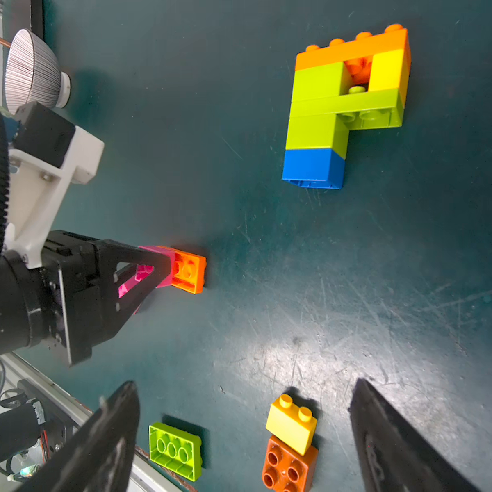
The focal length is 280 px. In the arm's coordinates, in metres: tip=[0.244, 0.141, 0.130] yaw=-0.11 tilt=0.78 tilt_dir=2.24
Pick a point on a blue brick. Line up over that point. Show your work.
Blue brick: pixel (312, 166)
Spot straight below the gripper: (342, 327)
Error right in the picture: about -0.008 m
Error up in the picture: about 0.100 m
Picture right, in the arm's axes = (cos(yaw), sin(yaw)) = (cos(-0.11), sin(-0.11)) = (0.994, -0.110)
Picture up, in the arm's axes = (-sin(yaw), cos(yaw)) = (0.110, 0.994)
Move = error right * picture right + error up * picture up = -0.008 * (0.994, -0.110) + 0.100 * (0.110, 0.994) = (0.003, 0.100) m
New position = tip + move = (0.244, 0.141) + (0.003, 0.100) = (0.247, 0.241) m
Length of the move = sqrt(0.003^2 + 0.100^2) = 0.100 m
Lined up before moving (within 0.02 m)? 0.100 >= 0.02, so no
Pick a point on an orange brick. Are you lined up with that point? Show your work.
Orange brick: pixel (288, 472)
Spot straight below the gripper: (342, 327)
Error right in the picture: about -0.033 m
Error up in the picture: about -0.095 m
Picture right, in the arm's axes = (cos(yaw), sin(yaw)) = (cos(-0.11), sin(-0.11)) = (0.994, -0.110)
Picture up, in the arm's axes = (-sin(yaw), cos(yaw)) = (0.110, 0.994)
Move = error right * picture right + error up * picture up = -0.033 * (0.994, -0.110) + (-0.095) * (0.110, 0.994) = (-0.043, -0.091) m
New position = tip + move = (0.244, 0.141) + (-0.043, -0.091) = (0.201, 0.050) m
Length of the move = sqrt((-0.043)^2 + (-0.091)^2) = 0.101 m
Lined up (within 0.02 m)? 0.101 >= 0.02, so no
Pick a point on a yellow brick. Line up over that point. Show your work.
Yellow brick: pixel (290, 424)
Spot straight below the gripper: (342, 327)
Error right in the picture: about -0.033 m
Error up in the picture: about -0.068 m
Picture right, in the arm's axes = (cos(yaw), sin(yaw)) = (cos(-0.11), sin(-0.11)) = (0.994, -0.110)
Picture up, in the arm's axes = (-sin(yaw), cos(yaw)) = (0.110, 0.994)
Move = error right * picture right + error up * picture up = -0.033 * (0.994, -0.110) + (-0.068) * (0.110, 0.994) = (-0.040, -0.064) m
New position = tip + move = (0.244, 0.141) + (-0.040, -0.064) = (0.204, 0.077) m
Length of the move = sqrt((-0.040)^2 + (-0.064)^2) = 0.075 m
Lined up before moving (within 0.02 m)? 0.075 >= 0.02, so no
